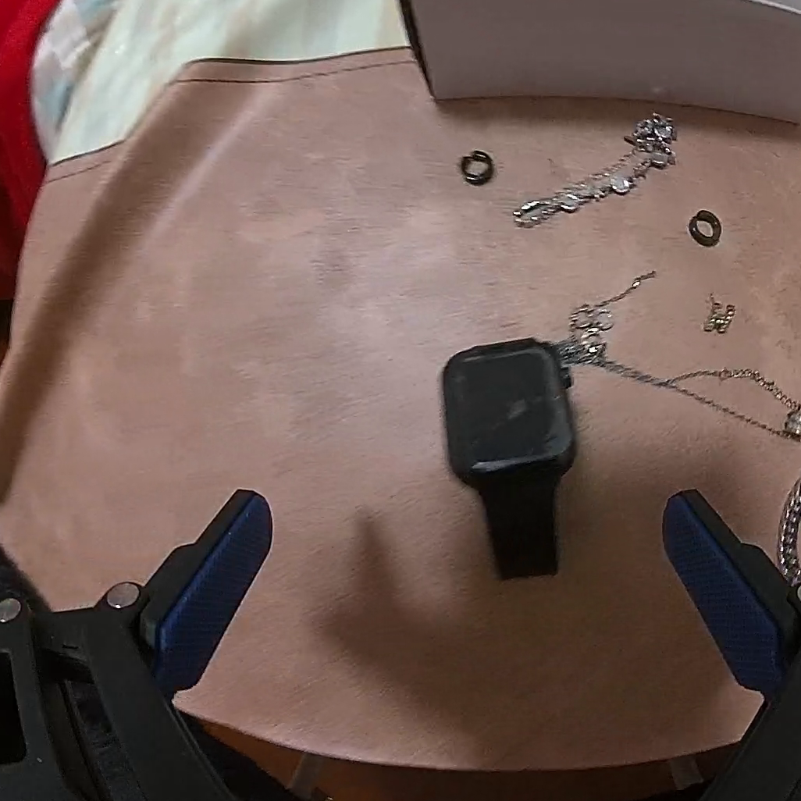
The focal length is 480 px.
Would you say the open white cardboard box @ (633,50) or the pink tablecloth @ (227,292) is farther from the camera?
The pink tablecloth.
The black smartwatch @ (510,418) — how wide is it in reality?
1.3 in.
